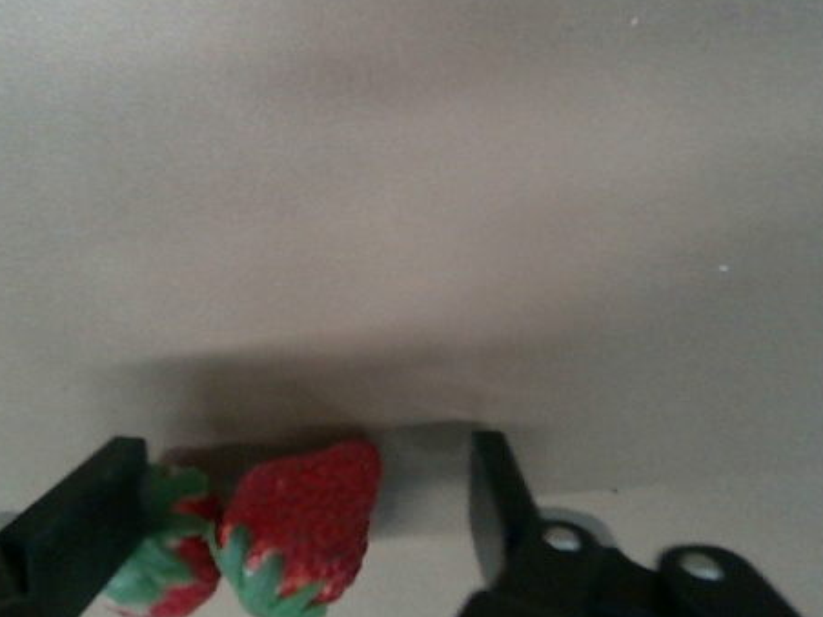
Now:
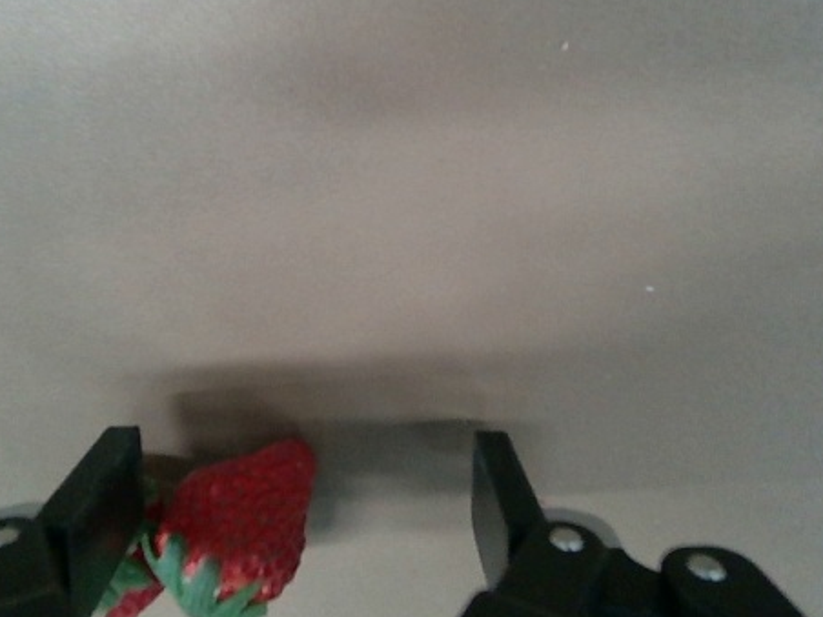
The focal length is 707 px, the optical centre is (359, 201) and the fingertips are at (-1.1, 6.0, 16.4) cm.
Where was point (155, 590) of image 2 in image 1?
[202, 588]
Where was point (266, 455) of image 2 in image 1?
[333, 454]
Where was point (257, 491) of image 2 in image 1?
[323, 489]
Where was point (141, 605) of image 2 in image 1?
[187, 602]
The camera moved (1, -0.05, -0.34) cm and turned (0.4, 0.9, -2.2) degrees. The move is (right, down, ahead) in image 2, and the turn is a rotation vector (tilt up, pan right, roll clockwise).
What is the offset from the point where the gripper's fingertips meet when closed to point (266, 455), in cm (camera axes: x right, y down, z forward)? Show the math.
In image 1: (333, 454)
Lens distortion: small
Corrected for the turn = (333, 454) rotated by (-0.4, -0.9, 2.2) degrees = (312, 458)
Parallax in x = 312 - 266 = 46 px
Pixels from centre = 312 - 359 = -47 px
Depth = (focal length × move right - pixels from centre × move ahead) / parallax = (707 × 1 - (-47) × (-0.34)) / 46 = (707 - 15.98) / 46 = 691.02 / 46 = 15.0 cm
Right of the camera = (x - centre x) × depth / focal length = (266 - 359) × 15.0 / 707 = -2.0 cm
Down from the camera = (y - centre y) × depth / focal length = (455 - 201) × 15.0 / 707 = 5.4 cm
Offset = (right, down, depth) - fingertips = (-2.0, 5.4, 15.0) - (-1.1, 6.0, 16.4) = (-0.9, -0.6, -1.4) cm
Between the fingers? yes
